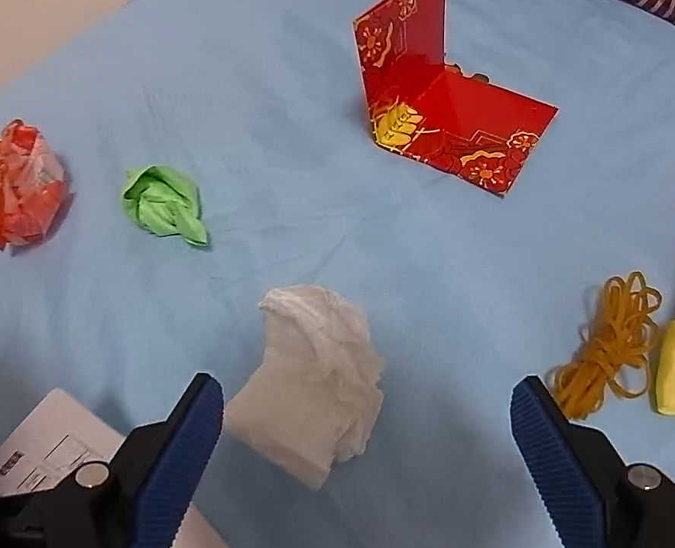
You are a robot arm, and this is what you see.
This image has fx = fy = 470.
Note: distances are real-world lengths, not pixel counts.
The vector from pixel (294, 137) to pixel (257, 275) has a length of 10 cm.
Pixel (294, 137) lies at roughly 28 cm from the camera.
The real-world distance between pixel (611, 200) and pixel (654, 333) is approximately 8 cm.
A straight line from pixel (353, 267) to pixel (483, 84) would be 16 cm long.
